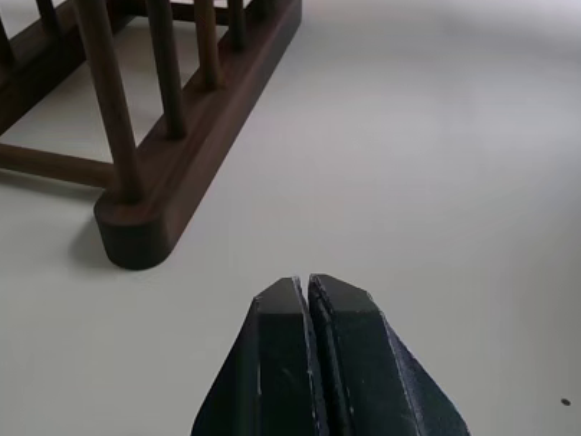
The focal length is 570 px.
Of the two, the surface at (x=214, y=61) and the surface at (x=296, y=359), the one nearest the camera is the surface at (x=296, y=359).
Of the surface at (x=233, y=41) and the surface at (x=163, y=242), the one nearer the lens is the surface at (x=163, y=242).
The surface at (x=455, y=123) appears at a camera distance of 266mm.
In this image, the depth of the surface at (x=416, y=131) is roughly 259mm.
